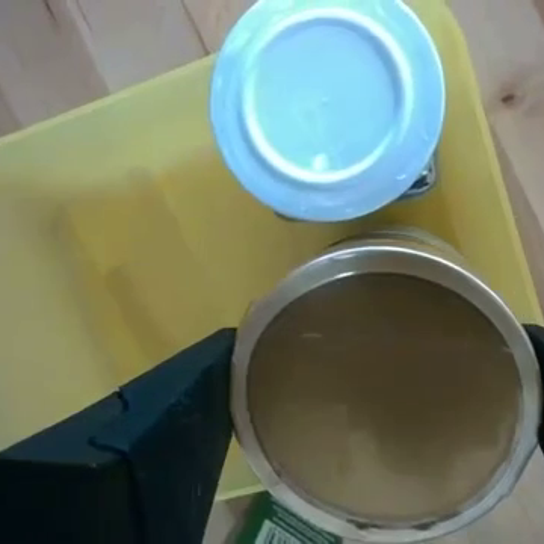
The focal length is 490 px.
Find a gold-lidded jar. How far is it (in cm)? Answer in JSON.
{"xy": [384, 384], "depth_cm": 9.3}
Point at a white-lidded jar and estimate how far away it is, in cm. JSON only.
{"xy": [327, 106], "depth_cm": 9.4}
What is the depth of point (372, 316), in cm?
9.2
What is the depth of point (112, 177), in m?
0.21
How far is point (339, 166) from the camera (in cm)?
9.4
